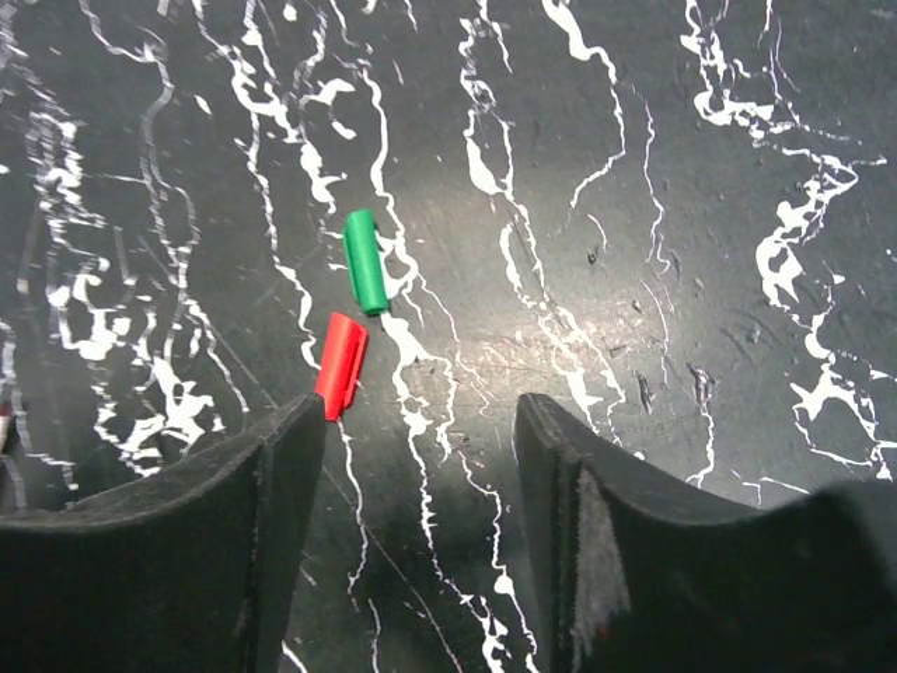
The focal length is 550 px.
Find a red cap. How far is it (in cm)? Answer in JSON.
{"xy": [346, 337], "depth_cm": 21.7}
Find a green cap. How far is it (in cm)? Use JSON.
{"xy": [359, 234], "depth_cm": 22.3}
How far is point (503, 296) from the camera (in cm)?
22.4
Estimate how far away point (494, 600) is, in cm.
20.5
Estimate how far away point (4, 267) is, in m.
0.25
